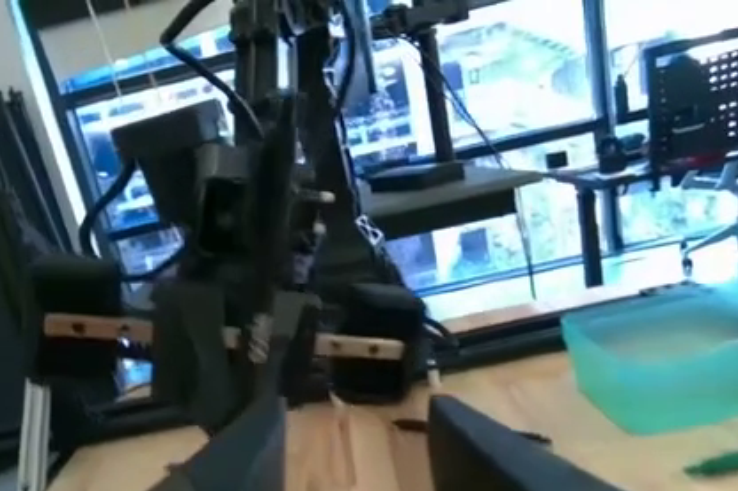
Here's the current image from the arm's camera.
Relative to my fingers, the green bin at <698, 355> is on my right.
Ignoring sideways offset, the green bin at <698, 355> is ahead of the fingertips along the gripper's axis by 29.5 cm.
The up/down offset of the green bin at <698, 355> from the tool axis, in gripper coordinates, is 11.9 cm down.
